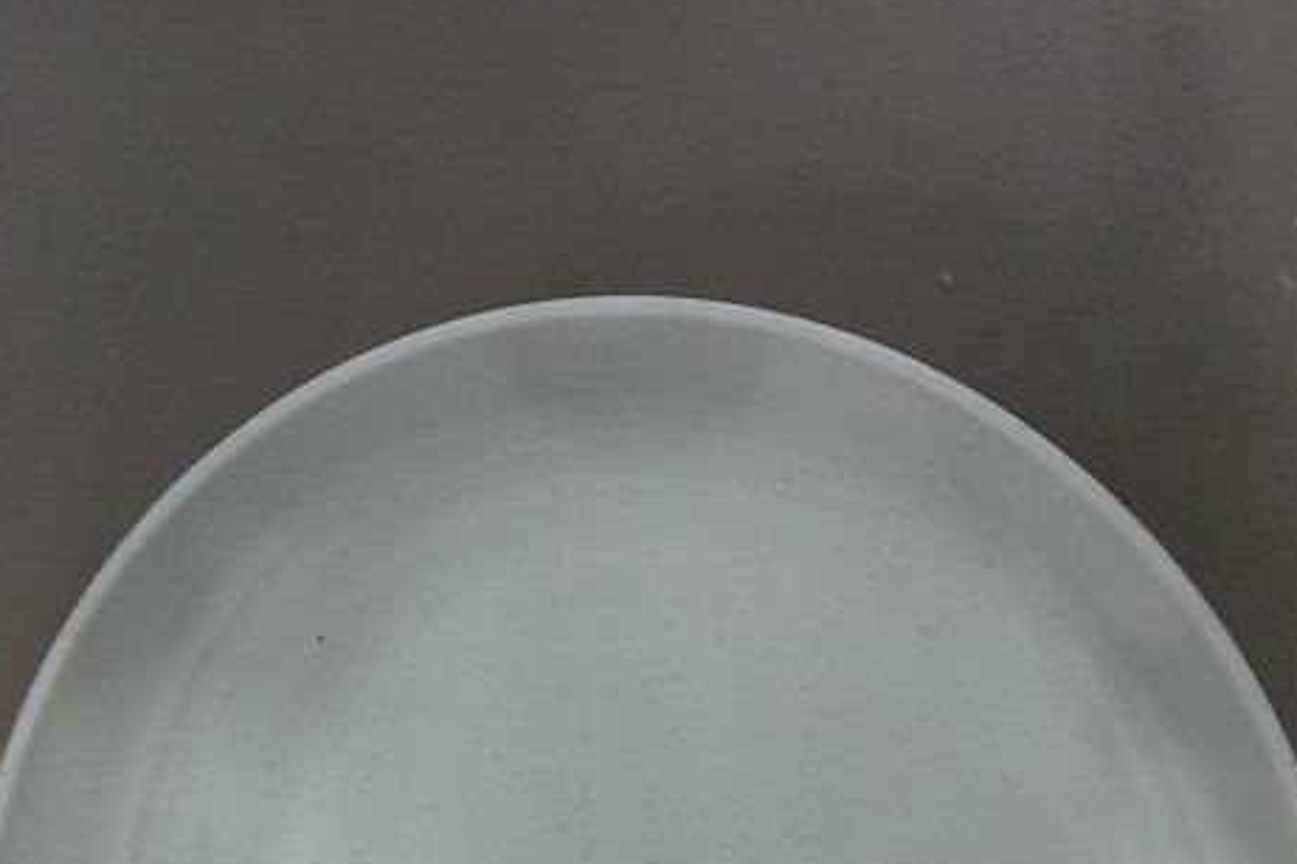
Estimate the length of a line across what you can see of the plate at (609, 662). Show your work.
Real span ~ 17.0 cm
Edges: (43, 669), (1247, 669)
Span in the image = 1247 - 43 = 1204 px
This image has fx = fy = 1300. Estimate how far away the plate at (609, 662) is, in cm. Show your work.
Distance = focal length * real span / span in the image = 1300 * 17.0 / 1204 = 18.4 cm
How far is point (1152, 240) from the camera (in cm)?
20.7
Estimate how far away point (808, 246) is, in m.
0.21
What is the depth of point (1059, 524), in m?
0.18
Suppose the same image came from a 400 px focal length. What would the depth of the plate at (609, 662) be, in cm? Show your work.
Distance = focal length * real span / span in the image = 400 * 17.0 / 1204 = 5.6 cm
